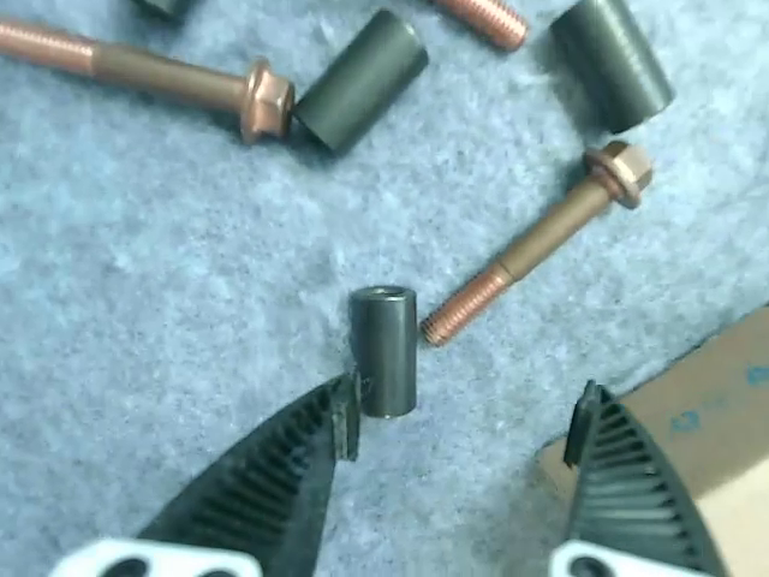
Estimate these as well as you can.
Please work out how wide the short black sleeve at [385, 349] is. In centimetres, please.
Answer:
1.8 centimetres
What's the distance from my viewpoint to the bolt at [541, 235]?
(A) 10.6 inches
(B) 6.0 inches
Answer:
(B) 6.0 inches
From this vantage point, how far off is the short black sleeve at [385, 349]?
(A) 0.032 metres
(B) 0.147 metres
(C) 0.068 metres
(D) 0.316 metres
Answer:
(B) 0.147 metres
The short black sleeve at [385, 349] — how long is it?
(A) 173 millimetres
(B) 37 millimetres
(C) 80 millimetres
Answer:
(B) 37 millimetres
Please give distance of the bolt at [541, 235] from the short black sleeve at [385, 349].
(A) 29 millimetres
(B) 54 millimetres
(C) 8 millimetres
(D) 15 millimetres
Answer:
(B) 54 millimetres
